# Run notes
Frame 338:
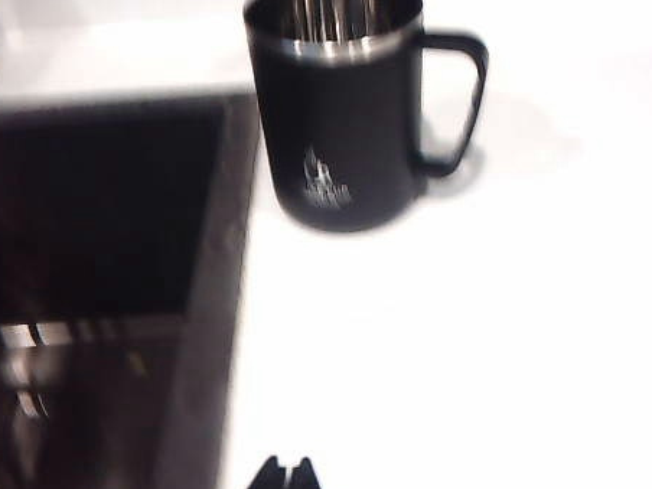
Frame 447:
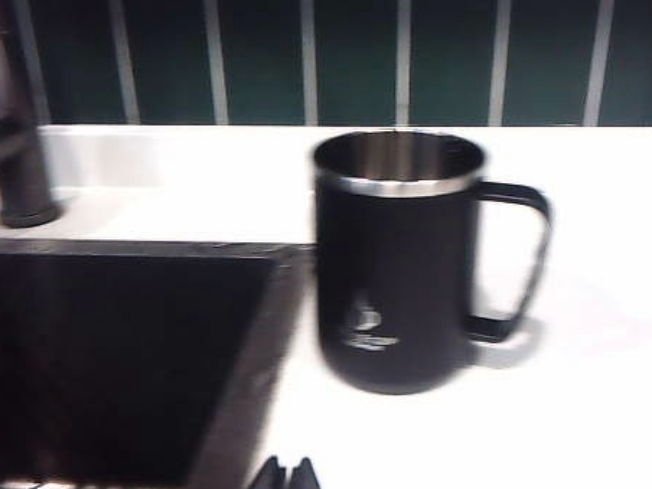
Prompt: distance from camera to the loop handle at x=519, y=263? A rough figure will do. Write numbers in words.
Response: Four hundred thirty-seven millimetres.

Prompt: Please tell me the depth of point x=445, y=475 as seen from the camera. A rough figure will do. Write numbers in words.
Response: Two hundred sixty-eight millimetres.

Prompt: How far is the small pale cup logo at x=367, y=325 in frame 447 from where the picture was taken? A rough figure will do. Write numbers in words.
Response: Two hundred ninety-nine millimetres.

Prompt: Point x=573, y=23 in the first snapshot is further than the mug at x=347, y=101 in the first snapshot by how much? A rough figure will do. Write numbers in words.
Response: Two hundred sixteen millimetres.

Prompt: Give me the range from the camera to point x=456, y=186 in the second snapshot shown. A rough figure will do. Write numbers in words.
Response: Two hundred seventy-one millimetres.

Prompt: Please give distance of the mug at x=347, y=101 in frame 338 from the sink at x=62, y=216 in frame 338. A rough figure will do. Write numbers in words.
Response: Three hundred four millimetres.

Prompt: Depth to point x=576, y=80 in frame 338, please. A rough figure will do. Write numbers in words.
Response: Four hundred forty-four millimetres.

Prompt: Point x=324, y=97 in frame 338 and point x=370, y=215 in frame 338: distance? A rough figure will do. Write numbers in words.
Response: Seventy-three millimetres.

